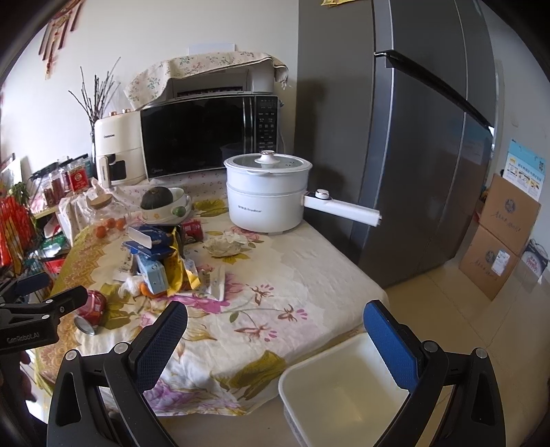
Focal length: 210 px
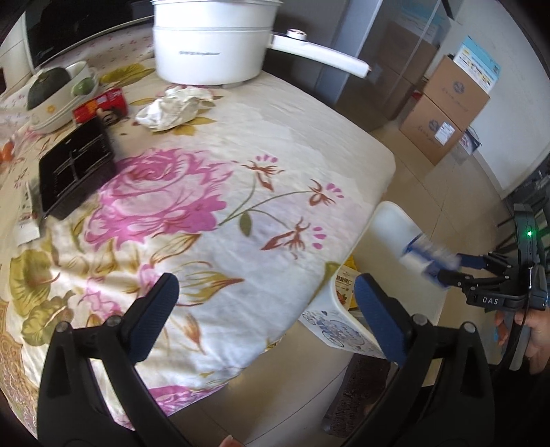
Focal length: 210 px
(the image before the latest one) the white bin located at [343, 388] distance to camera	17.5 inches.
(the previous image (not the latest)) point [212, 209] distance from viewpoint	26.7 inches.
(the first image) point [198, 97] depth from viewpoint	19.8 inches.
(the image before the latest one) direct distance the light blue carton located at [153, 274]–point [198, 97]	20.9 inches.
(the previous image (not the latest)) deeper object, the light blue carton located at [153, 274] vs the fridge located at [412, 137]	The fridge.
